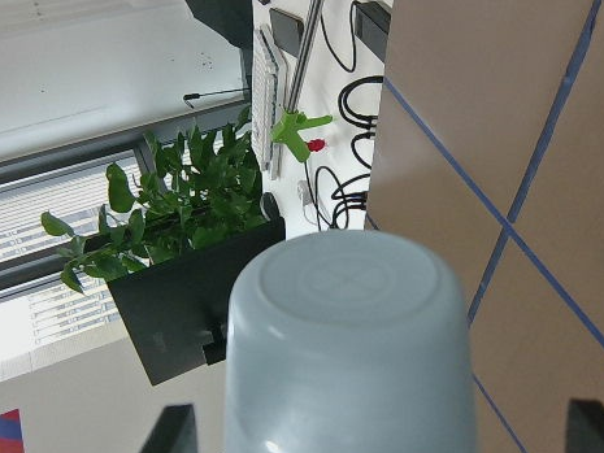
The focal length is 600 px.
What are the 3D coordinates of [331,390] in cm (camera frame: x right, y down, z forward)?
(0.7, 3.6, 13.6)

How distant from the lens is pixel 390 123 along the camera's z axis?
704mm

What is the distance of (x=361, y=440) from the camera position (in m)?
0.136

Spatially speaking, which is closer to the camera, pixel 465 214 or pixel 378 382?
pixel 378 382

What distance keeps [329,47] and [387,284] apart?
880 millimetres

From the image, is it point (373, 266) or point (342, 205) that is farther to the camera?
point (342, 205)

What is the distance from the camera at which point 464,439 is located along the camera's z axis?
0.491 feet

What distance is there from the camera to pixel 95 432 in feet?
8.107

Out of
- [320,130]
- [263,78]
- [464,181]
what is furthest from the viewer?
[263,78]

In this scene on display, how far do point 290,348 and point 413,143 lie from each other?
0.555 metres

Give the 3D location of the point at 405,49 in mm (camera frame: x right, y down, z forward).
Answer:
(108, -184, 616)

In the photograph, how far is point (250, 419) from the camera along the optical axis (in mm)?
148

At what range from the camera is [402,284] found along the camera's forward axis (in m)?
0.146

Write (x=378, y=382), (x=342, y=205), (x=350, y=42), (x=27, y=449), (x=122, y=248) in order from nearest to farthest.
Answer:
(x=378, y=382)
(x=350, y=42)
(x=342, y=205)
(x=27, y=449)
(x=122, y=248)

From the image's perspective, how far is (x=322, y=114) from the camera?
1.113 meters

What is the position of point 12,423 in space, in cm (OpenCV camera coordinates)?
(-116.1, 79.2, 252.2)

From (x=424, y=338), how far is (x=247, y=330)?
4.2 cm

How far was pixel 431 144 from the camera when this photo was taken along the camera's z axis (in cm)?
63.0

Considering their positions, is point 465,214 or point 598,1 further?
point 465,214

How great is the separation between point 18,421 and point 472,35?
8.436ft

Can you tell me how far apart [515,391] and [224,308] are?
67.8cm

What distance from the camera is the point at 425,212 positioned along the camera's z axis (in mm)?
696

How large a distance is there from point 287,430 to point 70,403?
2682 mm
